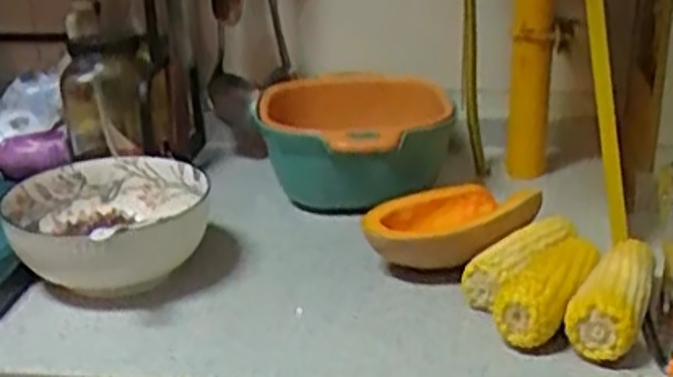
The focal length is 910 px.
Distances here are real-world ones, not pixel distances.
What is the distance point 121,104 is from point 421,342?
617 mm

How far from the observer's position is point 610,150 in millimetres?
1283

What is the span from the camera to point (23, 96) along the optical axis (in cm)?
143.3

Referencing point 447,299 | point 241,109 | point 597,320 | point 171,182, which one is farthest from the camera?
point 241,109

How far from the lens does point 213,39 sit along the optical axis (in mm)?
1375

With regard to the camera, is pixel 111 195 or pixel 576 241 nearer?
pixel 576 241

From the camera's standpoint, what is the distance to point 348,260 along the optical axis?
100.1 cm

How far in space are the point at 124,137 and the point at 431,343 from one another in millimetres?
613

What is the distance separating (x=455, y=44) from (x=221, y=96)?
14.91 inches

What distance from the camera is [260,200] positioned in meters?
1.35

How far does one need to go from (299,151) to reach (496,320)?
1.267ft

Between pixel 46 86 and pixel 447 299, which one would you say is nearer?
pixel 447 299

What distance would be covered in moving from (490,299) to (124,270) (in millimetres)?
349

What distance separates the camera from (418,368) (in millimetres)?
811

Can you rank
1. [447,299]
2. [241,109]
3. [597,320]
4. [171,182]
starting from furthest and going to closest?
[241,109], [171,182], [447,299], [597,320]

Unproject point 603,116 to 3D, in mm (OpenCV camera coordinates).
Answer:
(369, -100, 1252)

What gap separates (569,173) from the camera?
1237 mm

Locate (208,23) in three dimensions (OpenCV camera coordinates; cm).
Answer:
(-18.8, -24.3, 136.2)

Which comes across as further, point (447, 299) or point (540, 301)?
point (447, 299)

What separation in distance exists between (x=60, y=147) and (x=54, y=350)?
0.44 m

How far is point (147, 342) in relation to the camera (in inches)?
34.01

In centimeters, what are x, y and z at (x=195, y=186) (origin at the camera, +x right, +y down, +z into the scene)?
(-15.9, -0.3, 103.9)

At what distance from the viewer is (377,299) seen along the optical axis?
3.107ft
